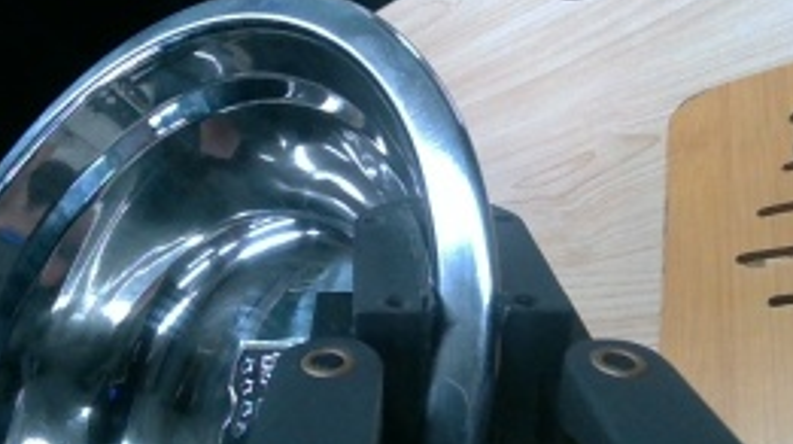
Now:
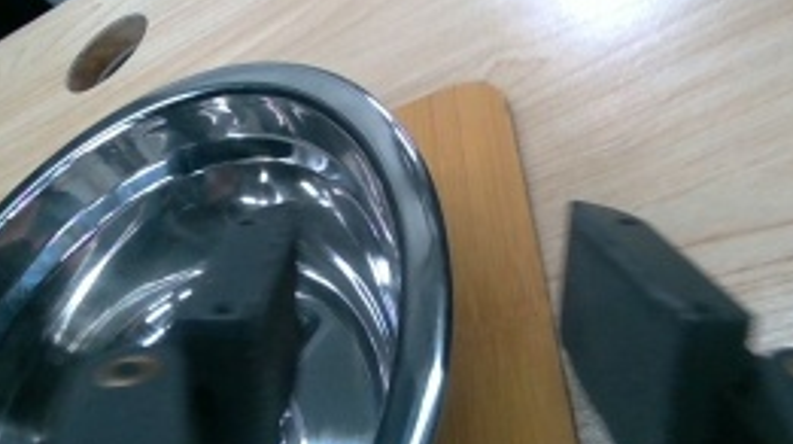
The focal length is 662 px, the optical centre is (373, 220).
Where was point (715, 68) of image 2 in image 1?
out of view
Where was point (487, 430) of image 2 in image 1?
out of view
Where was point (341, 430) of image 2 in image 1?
out of view
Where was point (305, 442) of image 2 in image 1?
out of view
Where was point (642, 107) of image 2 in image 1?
out of view
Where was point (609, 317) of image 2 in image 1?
on the gripper
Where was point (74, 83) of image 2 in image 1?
out of view
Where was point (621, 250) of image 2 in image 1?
on the gripper
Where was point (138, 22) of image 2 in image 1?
out of view
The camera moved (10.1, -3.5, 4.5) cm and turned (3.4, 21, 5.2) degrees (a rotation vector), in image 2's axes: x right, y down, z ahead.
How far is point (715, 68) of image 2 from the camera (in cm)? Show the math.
Match in image 1: out of view, so can't triangulate
Depth ≈ 14.8 cm
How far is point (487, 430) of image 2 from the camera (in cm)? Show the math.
Match in image 1: out of view, so can't triangulate
Depth ≈ 12.5 cm
